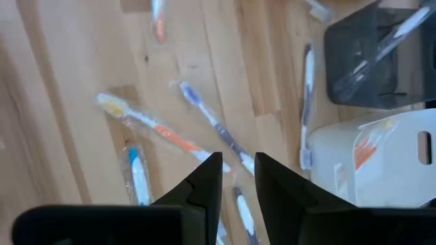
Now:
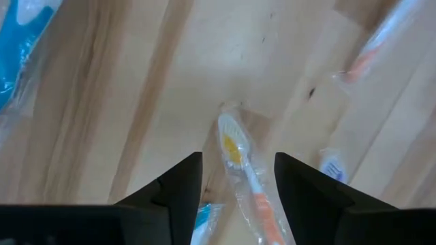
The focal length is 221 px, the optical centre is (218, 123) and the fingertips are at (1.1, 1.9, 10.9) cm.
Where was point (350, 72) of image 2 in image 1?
[157, 36]
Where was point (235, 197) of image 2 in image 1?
[144, 137]
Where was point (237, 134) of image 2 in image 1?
[114, 101]
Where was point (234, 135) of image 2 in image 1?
[112, 102]
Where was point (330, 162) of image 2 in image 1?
[186, 87]
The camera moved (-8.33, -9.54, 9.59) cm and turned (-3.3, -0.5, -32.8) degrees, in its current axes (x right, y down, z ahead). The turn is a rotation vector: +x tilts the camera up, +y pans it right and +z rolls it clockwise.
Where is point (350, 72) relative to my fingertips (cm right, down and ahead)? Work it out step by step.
In image 1: (157, 36)
Lens distortion: small
Corrected for the turn = (157, 36) rotated by (3.3, 0.5, 32.8) degrees = (219, 2)
Disparity in x = 219 − 350 = -131 px
Pixels from centre = 219 − 218 = 1 px
Depth = (focal length × move right − pixels from centre × move ahead) ÷ disparity = (221 × (-8.33) − 1 × 9.59) ÷ (-131) = (-1840.93 − 9.59) ÷ (-131) = -1850.52 ÷ (-131) = 14.1 cm
Right of the camera = (x − centre x) × depth ÷ focal length = (350 − 218) × 14.1 ÷ 221 = 8.4 cm
Down from the camera = (y − centre y) × depth ÷ focal length = (72 − 123) × 14.1 ÷ 221 = -3.3 cm
Offset = (right, down, depth) − fingertips = (8.4, -3.3, 14.1) − (1.1, 1.9, 10.9) = (7.3, -5.2, 3.2) cm
Is that point where the fingertips would close? no
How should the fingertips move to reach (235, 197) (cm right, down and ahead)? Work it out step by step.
In image 1: (144, 137)
Lens distortion: small
Corrected for the turn = (144, 137) rotated by (3.3, 0.5, 32.8) degrees = (154, 83)
Disparity in y = 83 − 197 = -114 px
Pixels from centre = 83 − 123 = -40 px
Depth = (focal length × move down − pixels from centre × move ahead) ÷ disparity = (221 × (-9.54) − (-40) × 9.59) ÷ (-114) = (-2108.34 − (-383.6)) ÷ (-114) = -1724.74 ÷ (-114) = 15.1 cm
Right of the camera = (x − centre x) × depth ÷ focal length = (235 − 218) × 15.1 ÷ 221 = 1.2 cm
Down from the camera = (y − centre y) × depth ÷ focal length = (197 − 123) × 15.1 ÷ 221 = 5.1 cm
Offset = (right, down, depth) − fingertips = (1.2, 5.1, 15.1) − (1.1, 1.9, 10.9) = (0.1, 3.2, 4.2) cm
Is that point where the fingertips would close? no
